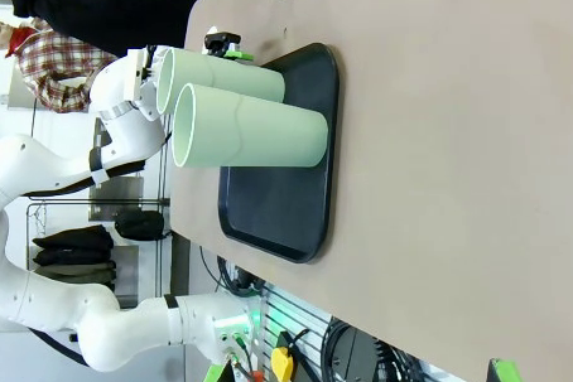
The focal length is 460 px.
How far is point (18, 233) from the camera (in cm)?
336.3
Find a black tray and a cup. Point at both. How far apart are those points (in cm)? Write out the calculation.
Black tray: pixel (274, 209), depth ≈ 61.3 cm
Cup: pixel (224, 127), depth ≈ 42.1 cm
Difference in the image plane ≈ 6.7 cm
Depth difference = 61.3 - 42.1 = 19.2 cm
Straight-line distance = sqrt(difference in the image plane^2 + depth difference^2) = sqrt(6.7^2 + 19.2^2) = 20.3 cm
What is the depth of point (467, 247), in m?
0.35
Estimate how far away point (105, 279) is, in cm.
372.7
